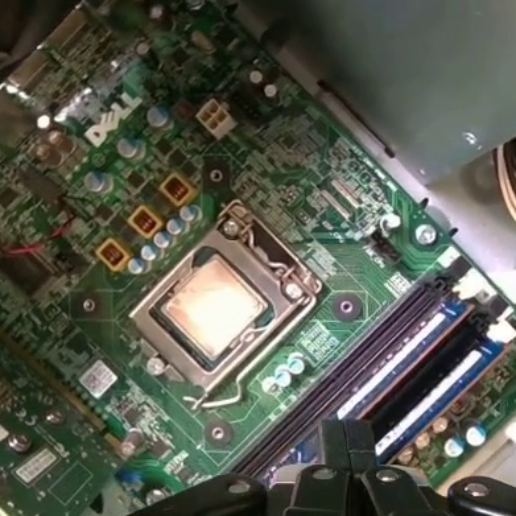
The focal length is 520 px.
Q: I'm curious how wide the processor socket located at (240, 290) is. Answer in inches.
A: About 2.6 in across.
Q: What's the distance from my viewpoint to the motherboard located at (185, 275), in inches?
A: I'd say 8.2 in.
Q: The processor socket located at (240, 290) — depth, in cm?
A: 20.8 cm or so.
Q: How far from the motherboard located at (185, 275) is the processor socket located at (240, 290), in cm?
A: It comes to 2.3 cm.
